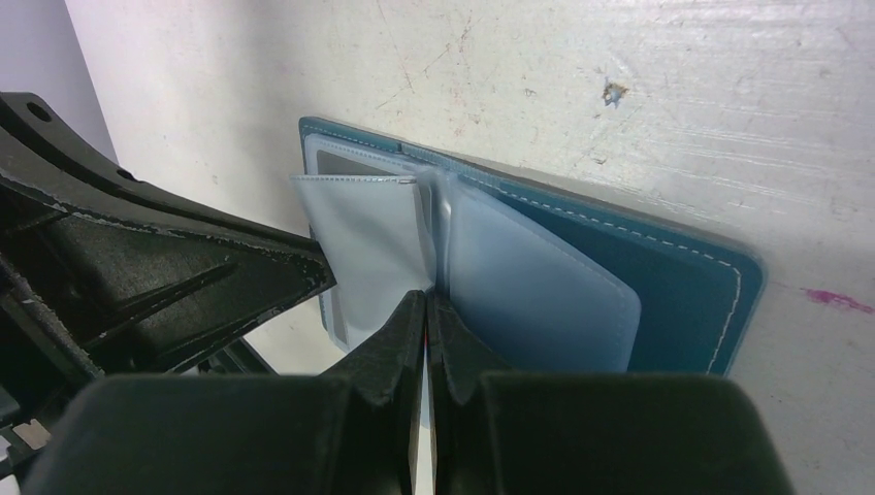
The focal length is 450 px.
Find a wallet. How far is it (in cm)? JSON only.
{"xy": [590, 288], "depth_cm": 10.5}
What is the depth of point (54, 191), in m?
0.128
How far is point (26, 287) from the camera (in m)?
0.129
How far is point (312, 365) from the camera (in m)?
0.268
